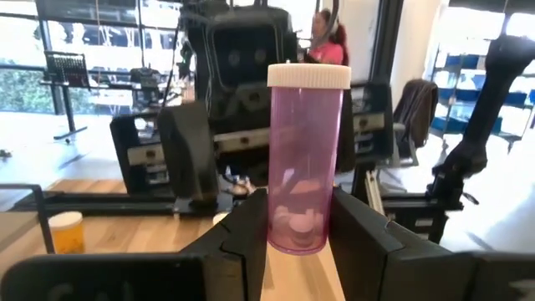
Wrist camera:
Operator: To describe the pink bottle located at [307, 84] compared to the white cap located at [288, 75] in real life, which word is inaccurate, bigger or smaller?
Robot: smaller
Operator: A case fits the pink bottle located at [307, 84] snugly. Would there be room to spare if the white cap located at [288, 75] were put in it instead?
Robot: yes
